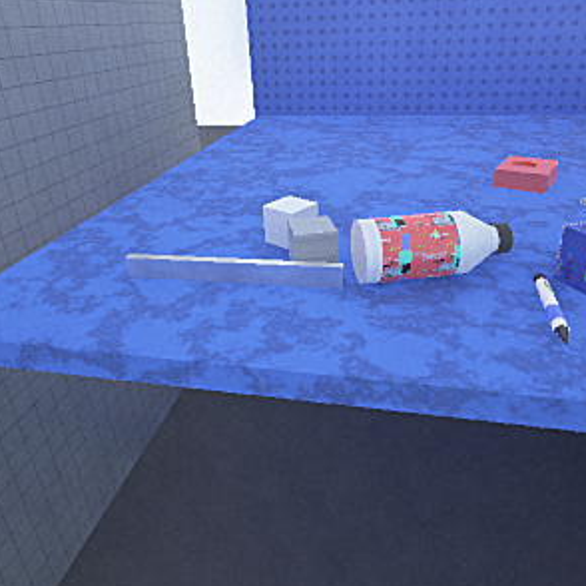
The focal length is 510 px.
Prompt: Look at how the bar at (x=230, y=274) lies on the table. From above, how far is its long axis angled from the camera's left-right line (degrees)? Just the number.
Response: 11

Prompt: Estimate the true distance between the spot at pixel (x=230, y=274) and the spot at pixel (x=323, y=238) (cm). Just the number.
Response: 9.7

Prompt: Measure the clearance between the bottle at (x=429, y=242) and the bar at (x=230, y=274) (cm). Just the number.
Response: 1.5

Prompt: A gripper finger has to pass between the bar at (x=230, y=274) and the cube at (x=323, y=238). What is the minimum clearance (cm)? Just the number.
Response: 1.3

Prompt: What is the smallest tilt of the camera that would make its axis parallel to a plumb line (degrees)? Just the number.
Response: 61

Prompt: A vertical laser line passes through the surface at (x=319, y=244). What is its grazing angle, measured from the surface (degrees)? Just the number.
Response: 1

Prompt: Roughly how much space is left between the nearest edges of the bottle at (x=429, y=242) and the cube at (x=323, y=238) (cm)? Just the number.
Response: 1.4

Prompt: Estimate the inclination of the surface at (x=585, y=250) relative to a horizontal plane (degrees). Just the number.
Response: 90

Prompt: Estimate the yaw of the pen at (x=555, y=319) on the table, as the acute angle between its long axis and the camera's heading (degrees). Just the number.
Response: 15

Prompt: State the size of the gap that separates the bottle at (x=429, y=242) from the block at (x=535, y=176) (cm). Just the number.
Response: 24.6

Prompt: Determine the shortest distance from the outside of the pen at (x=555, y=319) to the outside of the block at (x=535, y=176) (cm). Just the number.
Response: 28.0

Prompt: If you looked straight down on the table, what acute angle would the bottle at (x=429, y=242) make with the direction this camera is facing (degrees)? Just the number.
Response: 84

